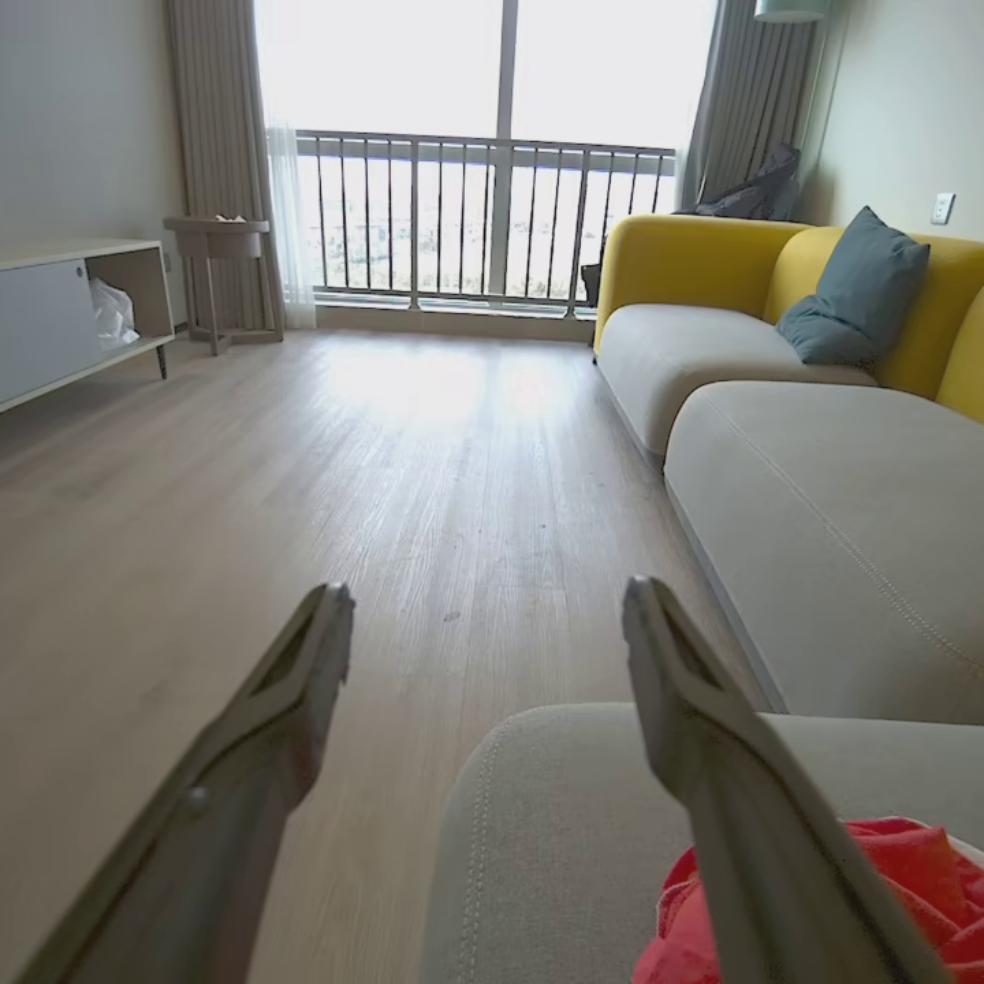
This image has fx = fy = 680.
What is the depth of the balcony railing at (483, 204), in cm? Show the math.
Real size ≈ 73.5 cm
Endpoints: (478, 301), (488, 139)
Size in the image = √((488 − 478)² + (301 − 139)²) = 162 px
Depth = focal length × real size / size in the image = 680 × 73.5 / 162 = 308.5 cm
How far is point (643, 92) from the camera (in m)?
2.989
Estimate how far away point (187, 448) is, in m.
1.894
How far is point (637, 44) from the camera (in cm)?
290.6
